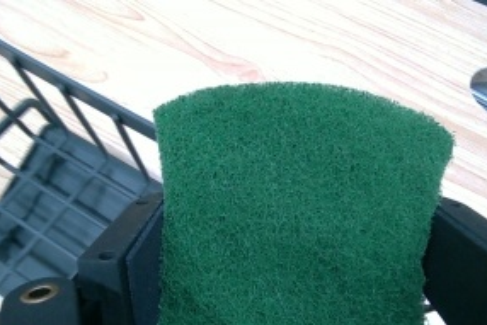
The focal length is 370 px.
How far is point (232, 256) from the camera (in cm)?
8.1
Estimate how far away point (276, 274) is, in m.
0.08
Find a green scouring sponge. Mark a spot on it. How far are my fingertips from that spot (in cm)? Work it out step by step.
Where the fingertips would meet: at (292, 232), depth ≈ 11.2 cm
Green scouring sponge: at (295, 247), depth ≈ 8.1 cm
Ahead = object depth - fingertip depth = 8.1 - 11.2 = -3.1 cm
Right of the fingertips ≈ -0.2 cm
Down from the fingertips ≈ 0.1 cm
Straight-line distance = √(ahead² + right² + down²) = √((-3.1)² + (-0.2)² + 0.1²) = 3.1 cm
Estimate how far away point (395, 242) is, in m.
0.08
